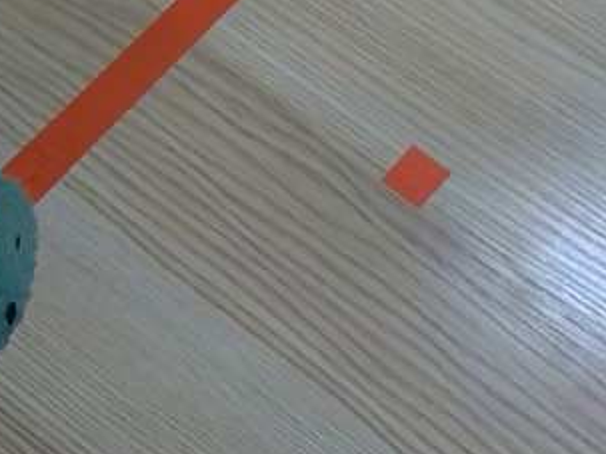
Query: Depth to the spot at (547, 349), please.
Result: 29.0 cm
Query: How long would a straight line from the spot at (451, 115) to the spot at (431, 445) be?
Result: 13.2 cm
Query: From this vantage point, how far off is the spot at (485, 141)?
Result: 31.7 cm
Query: At what distance from the camera does the spot at (321, 407) appear?
Result: 28.6 cm
Query: what's the real distance the spot at (321, 407) to the spot at (301, 193)
Result: 8.2 cm
Query: Find the depth of the spot at (431, 445).
Result: 28.0 cm
